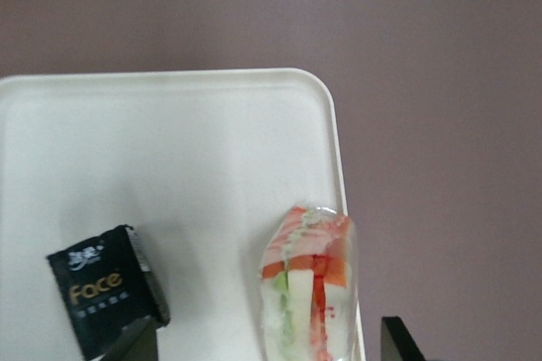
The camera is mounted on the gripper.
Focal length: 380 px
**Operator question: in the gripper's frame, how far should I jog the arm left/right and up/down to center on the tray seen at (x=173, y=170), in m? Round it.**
left by 0.09 m, then up by 0.05 m

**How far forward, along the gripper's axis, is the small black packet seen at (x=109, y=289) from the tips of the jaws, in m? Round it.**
0.09 m

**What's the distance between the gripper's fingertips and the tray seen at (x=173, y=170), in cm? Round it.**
18 cm

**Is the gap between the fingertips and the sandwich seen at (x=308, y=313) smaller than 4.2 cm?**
no

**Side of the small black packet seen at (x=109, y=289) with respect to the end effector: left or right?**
left

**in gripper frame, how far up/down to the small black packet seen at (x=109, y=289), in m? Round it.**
down by 0.02 m

